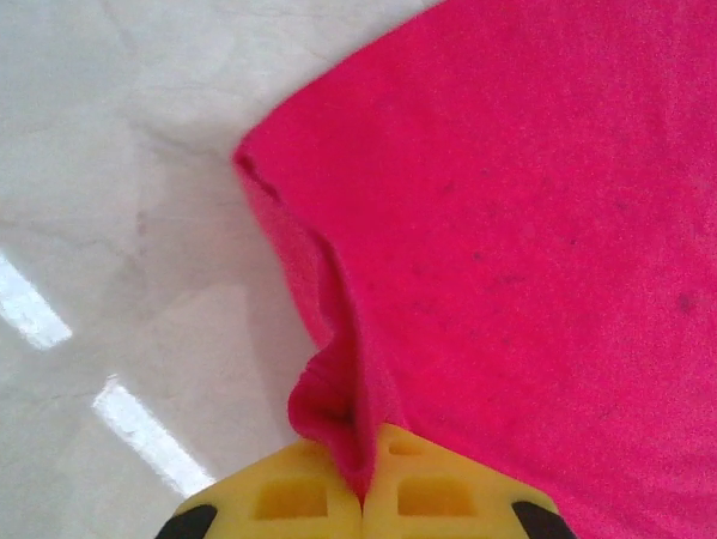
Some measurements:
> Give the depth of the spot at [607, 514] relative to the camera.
Approx. 28.5 cm
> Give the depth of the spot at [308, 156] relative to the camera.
Approx. 18.9 cm
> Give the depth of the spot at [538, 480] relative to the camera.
Approx. 26.3 cm
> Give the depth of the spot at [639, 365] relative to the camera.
Approx. 27.3 cm
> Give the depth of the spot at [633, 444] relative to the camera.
Approx. 28.4 cm
